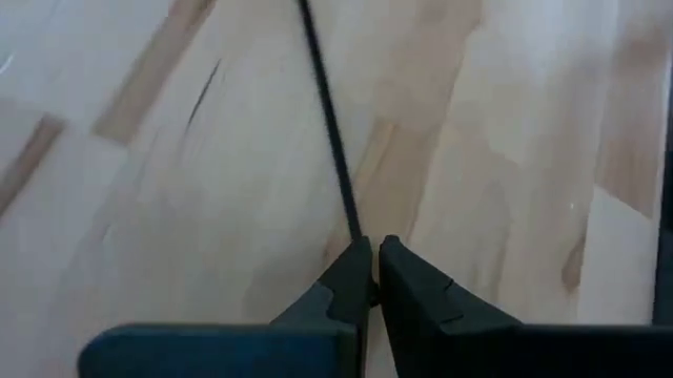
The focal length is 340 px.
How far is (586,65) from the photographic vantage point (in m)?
0.166

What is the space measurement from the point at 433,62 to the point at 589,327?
0.389 feet

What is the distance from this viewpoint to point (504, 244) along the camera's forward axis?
135 millimetres

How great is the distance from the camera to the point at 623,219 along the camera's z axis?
16.1 centimetres

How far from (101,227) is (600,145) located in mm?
205

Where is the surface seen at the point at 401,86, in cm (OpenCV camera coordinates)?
(2.3, -3.9, 12.7)

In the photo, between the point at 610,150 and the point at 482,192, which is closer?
the point at 482,192

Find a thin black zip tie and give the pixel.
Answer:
(330,123)

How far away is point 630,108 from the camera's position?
0.174m

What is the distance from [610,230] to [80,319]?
0.206 m

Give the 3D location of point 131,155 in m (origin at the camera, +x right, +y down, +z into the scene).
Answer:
(-0.058, -0.010, 0.094)

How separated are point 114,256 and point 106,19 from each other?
6.8cm

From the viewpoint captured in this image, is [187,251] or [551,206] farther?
[551,206]

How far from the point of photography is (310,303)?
2.50 inches

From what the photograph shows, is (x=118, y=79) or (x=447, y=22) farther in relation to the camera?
(x=447, y=22)

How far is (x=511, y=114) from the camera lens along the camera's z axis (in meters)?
0.144

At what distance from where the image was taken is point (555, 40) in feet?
0.527

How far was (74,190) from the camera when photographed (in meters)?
0.088
